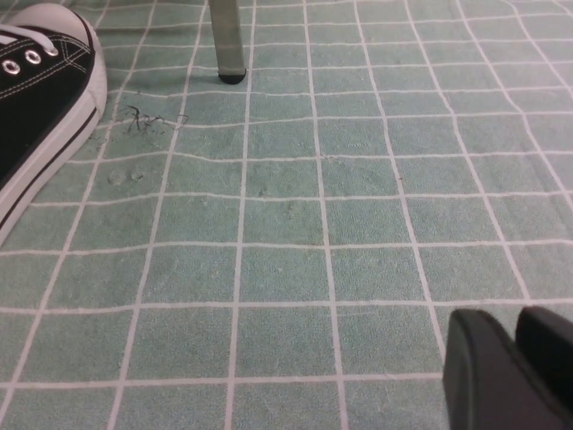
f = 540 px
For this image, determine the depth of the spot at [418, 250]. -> 28.3 centimeters
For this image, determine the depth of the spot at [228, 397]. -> 22.8 centimeters
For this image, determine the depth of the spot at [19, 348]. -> 24.8 centimeters
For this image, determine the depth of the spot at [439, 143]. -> 34.6 centimeters
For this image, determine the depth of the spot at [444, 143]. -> 34.6 centimeters
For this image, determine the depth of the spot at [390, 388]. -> 22.9 centimeters
